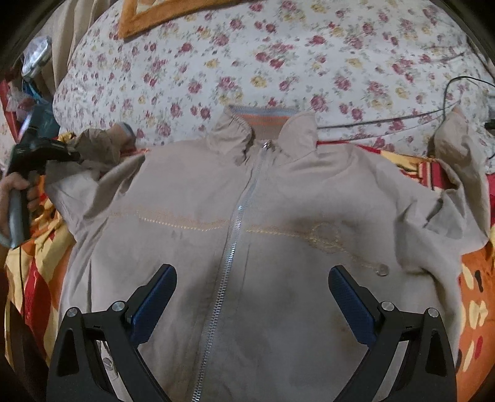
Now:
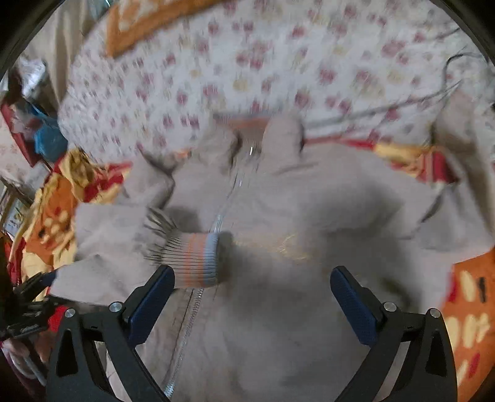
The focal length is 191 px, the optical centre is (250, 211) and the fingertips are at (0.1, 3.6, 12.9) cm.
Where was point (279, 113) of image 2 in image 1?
[297, 112]
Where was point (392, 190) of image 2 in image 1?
[401, 190]
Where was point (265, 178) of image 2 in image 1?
[284, 172]
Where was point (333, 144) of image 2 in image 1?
[347, 146]
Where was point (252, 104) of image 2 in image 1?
[269, 101]
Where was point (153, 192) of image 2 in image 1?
[162, 180]
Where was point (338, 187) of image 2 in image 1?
[354, 185]
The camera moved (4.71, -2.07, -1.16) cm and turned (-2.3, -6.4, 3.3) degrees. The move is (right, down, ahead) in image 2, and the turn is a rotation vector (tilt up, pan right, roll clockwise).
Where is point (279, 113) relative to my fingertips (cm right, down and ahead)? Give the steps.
In image 1: (297, 112)
Lens distortion: large, but it has little effect on this depth
Without the rotation = (297, 112) rotated by (2.3, 6.4, -3.3) degrees = (315, 95)
Disparity in x = 315 − 279 = 36 px
Pixels from centre = 315 − 250 = 65 px
Depth = (focal length × move right − pixels from centre × move ahead) ÷ disparity = (191 × 4.71 − 65 × (-1.16)) ÷ 36 = (899.61 − (-75.4)) ÷ 36 = 975.01 ÷ 36 = 27.1 cm
Right of the camera ≈ 4.6 cm
Down from the camera ≈ -15.6 cm
Offset = (right, down, depth) − fingertips = (4.6, -15.6, 27.1) − (0.1, 3.6, 12.9) = (4.5, -19.2, 14.2) cm
Between the fingers? no
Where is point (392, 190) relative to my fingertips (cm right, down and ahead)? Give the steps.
In image 1: (401, 190)
Lens distortion: too large to triangulate
Depth ≈ 16.1 cm
Right of the camera ≈ 15.1 cm
Down from the camera ≈ -2.3 cm
Offset = (right, down, depth) − fingertips = (15.1, -2.3, 16.1) − (0.1, 3.6, 12.9) = (15.0, -5.9, 3.2) cm
Between the fingers? no
